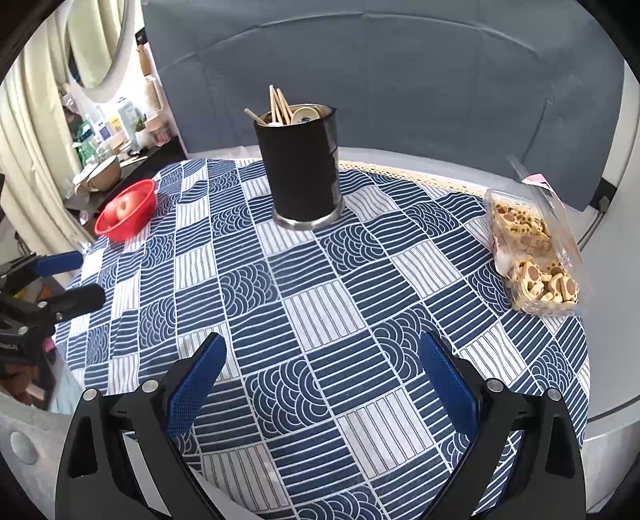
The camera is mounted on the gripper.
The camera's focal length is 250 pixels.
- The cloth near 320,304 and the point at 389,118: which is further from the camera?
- The point at 389,118.
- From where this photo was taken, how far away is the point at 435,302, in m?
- 0.265 metres.
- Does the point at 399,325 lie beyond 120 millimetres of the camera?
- Yes.
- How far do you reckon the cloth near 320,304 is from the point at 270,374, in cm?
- 9.7 centimetres.
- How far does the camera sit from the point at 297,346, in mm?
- 252 millimetres.
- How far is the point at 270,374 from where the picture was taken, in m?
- 0.235 metres.
